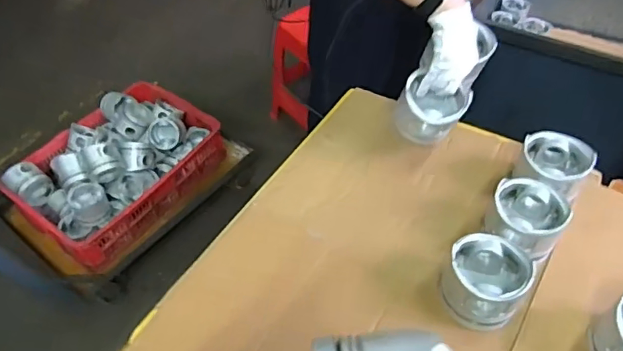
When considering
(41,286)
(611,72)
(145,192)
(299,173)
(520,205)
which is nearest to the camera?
(520,205)

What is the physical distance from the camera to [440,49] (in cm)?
76.7

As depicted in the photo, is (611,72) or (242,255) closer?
(242,255)

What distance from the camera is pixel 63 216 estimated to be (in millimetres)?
1489

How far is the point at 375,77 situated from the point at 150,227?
0.879 metres

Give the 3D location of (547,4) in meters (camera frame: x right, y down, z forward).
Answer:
(0.872, -0.632, 1.848)

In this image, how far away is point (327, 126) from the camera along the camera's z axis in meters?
0.938

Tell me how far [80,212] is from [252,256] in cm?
91.6

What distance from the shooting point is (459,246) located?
2.211 ft

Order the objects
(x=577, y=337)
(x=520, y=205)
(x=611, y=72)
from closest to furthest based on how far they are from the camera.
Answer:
(x=577, y=337) → (x=520, y=205) → (x=611, y=72)

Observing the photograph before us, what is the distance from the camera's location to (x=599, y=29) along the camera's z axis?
1801 mm

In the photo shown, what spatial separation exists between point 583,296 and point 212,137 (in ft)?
3.994

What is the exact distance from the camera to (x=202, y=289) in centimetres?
70.2

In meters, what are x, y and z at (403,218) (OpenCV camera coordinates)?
(0.147, 0.068, 0.801)

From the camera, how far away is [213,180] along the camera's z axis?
1.691 m

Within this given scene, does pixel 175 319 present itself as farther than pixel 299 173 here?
No

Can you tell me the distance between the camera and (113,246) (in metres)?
1.468

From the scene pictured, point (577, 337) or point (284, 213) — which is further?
point (284, 213)

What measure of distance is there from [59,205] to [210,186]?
0.459 meters

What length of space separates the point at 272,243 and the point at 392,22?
0.537 m

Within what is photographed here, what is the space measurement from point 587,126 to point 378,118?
612mm

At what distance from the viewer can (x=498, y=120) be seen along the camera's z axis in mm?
1355

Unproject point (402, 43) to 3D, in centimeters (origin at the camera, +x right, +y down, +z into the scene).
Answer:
(20.7, -29.9, 113.2)
